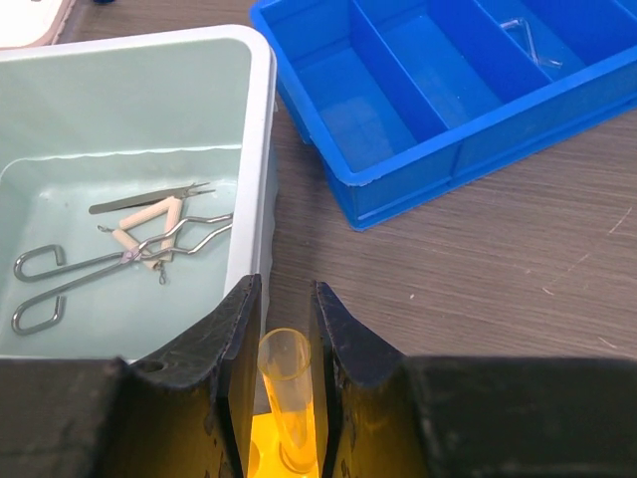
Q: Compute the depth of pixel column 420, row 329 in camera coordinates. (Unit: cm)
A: 31.8 cm.
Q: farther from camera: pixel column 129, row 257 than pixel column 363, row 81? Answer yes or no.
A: No.
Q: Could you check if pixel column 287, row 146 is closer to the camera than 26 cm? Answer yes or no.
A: No.
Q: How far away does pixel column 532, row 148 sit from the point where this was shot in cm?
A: 35.5 cm.
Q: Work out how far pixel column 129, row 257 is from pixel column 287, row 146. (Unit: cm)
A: 17.0 cm.
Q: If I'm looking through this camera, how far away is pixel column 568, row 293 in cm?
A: 31.8 cm.
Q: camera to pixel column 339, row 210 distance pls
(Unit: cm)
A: 36.4 cm.
